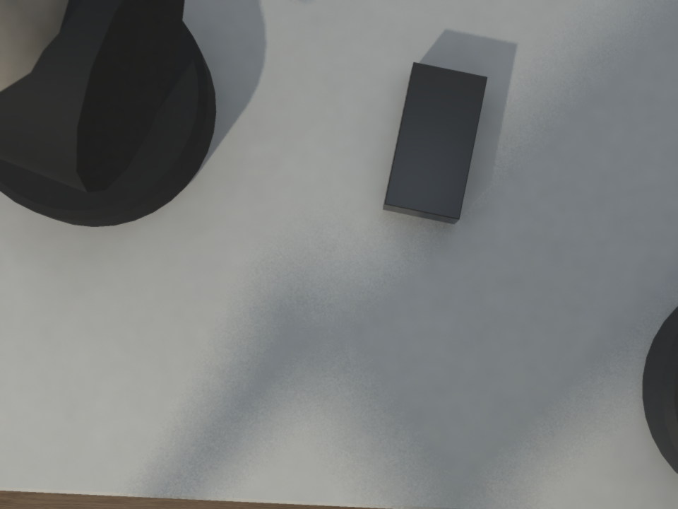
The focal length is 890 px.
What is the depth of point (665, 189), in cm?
44.6
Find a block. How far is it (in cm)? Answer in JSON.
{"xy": [435, 143], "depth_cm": 42.7}
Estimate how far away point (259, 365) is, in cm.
43.9
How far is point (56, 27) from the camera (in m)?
0.28
